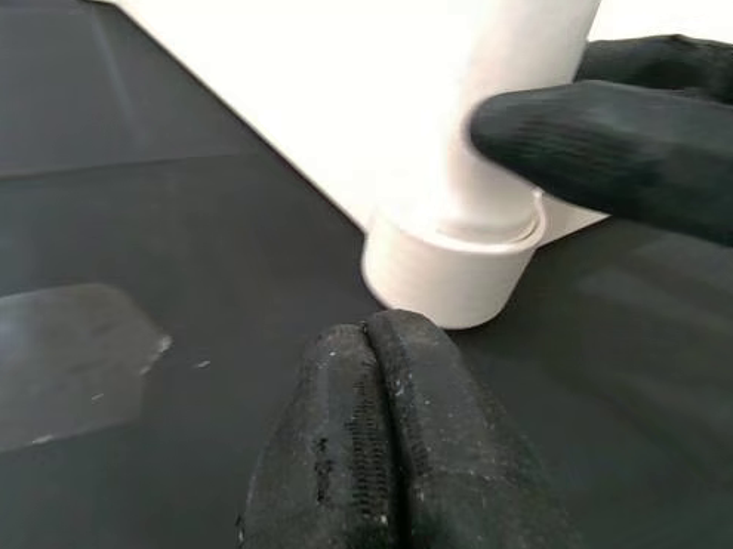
Query: How far off is the surface at (x=684, y=400) from whoever took this picture? Give it in cm. Leave out the unit.
Result: 20.2
Query: How much more distant from the viewpoint is the surface at (x=649, y=397) than the surface at (x=350, y=472)? Give it in cm. Leave out the unit.
Result: 13.9
Query: In three-dimensional space, how far apart are the surface at (x=684, y=400) and the surface at (x=188, y=358)? Give it in cm. Leave out the unit.
Result: 16.0
Query: Range to the surface at (x=188, y=358)? Give it in cm. Leave out the unit.
Result: 17.5
Query: Quick one: depth of the surface at (x=640, y=181)? Give it in cm. Leave out the unit.
Result: 12.8
